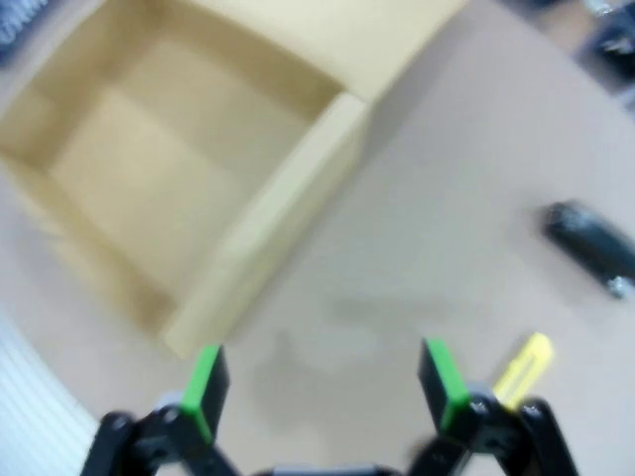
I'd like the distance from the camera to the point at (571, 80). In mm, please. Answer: about 292 mm
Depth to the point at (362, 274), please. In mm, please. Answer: about 264 mm
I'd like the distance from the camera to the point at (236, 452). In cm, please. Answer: about 24.9 cm
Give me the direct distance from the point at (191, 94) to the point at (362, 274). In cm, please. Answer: about 21.1 cm
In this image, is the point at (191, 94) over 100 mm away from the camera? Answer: yes
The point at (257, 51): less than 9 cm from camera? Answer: no
